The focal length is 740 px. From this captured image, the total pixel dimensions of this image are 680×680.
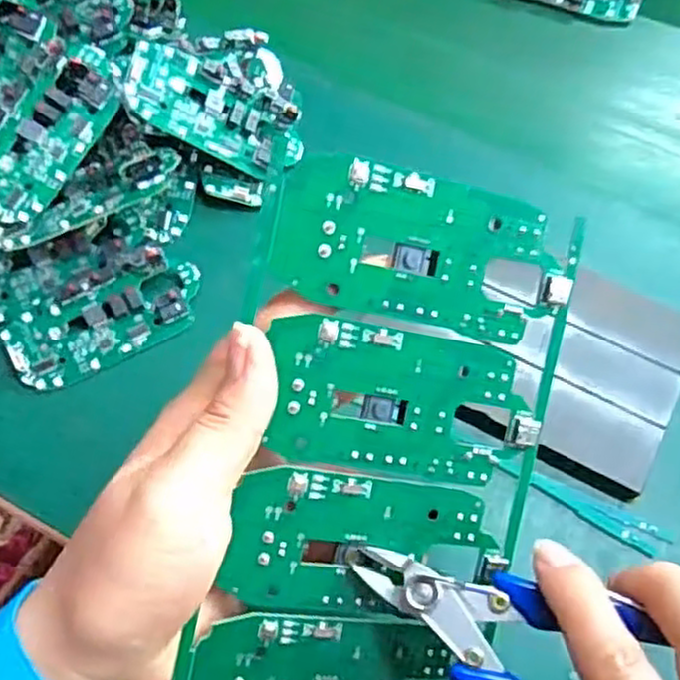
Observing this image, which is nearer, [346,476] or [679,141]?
[346,476]

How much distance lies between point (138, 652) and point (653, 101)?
0.419 meters

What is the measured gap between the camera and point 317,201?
22.2 centimetres

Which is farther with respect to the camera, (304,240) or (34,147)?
(34,147)

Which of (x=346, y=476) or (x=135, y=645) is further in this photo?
(x=346, y=476)

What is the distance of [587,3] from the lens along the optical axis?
1.586ft

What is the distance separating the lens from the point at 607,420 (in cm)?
34.5

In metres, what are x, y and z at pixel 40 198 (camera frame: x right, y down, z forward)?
(-0.145, -0.068, 0.357)

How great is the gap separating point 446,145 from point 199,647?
1.002 ft

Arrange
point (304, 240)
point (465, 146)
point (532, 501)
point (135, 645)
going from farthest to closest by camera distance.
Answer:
point (465, 146) → point (532, 501) → point (304, 240) → point (135, 645)

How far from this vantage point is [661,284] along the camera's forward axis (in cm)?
37.9

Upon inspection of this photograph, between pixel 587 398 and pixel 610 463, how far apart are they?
3.1 centimetres

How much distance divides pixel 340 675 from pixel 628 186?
0.995 feet

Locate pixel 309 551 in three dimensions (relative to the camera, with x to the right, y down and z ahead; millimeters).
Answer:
(-10, 67, 234)

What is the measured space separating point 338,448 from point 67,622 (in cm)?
9.2

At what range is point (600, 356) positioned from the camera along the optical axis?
1.184 ft

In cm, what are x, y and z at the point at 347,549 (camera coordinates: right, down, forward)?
(0.3, 6.8, 23.8)

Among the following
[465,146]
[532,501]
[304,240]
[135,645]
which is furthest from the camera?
[465,146]

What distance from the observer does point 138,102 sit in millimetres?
370

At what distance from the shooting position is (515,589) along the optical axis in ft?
0.762

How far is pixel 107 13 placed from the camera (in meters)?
0.394

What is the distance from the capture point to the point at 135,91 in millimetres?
369

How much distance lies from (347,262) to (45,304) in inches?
7.96
